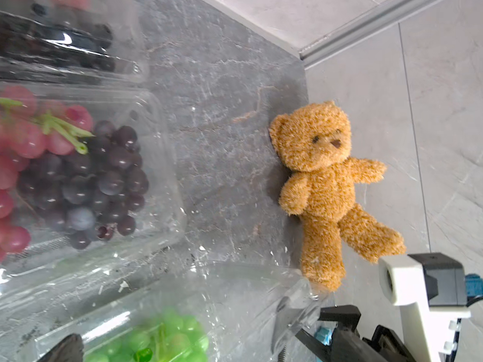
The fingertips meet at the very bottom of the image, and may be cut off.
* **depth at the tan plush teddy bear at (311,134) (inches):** 16.8
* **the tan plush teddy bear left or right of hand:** right
